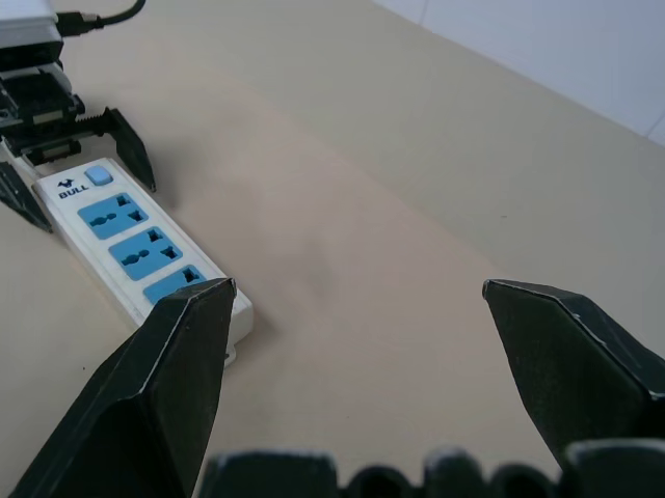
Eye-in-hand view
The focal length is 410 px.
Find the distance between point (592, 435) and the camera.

2.6 inches

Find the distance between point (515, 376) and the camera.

3.5 inches

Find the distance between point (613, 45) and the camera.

20.8 inches

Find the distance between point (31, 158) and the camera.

11.7 inches

